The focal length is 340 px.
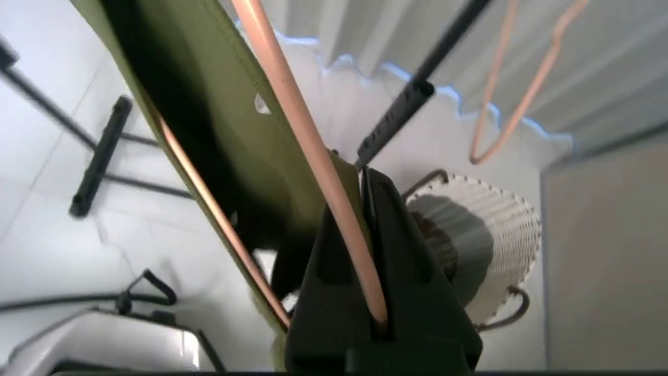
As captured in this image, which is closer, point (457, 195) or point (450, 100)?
point (457, 195)

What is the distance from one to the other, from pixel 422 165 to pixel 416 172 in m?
0.040

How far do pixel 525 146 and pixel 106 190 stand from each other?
1616 millimetres

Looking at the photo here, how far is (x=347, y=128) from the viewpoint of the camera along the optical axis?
4.210ft

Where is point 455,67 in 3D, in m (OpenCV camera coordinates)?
(0.475, -0.464, 1.301)

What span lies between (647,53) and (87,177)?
68.25 inches

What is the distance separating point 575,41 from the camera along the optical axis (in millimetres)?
1036

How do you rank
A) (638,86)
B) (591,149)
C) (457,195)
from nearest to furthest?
1. (457,195)
2. (638,86)
3. (591,149)

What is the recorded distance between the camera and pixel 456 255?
3.507 feet

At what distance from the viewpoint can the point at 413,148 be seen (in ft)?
4.363

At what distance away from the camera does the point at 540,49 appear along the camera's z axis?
109.1 cm

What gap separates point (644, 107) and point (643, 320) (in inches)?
29.80

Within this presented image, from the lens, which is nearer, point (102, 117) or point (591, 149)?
point (102, 117)

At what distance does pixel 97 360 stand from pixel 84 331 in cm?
6.8

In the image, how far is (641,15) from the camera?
0.915 metres

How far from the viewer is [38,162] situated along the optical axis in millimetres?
1015

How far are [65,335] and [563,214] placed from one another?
5.258ft

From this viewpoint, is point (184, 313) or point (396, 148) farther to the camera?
point (396, 148)

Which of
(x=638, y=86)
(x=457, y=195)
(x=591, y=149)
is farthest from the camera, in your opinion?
(x=591, y=149)

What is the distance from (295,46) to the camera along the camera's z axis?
133.8 centimetres

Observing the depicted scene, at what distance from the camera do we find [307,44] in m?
1.351

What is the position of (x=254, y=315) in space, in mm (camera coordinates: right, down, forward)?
(-241, 395, 1038)

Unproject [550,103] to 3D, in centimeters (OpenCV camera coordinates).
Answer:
(86.8, -33.3, 133.4)
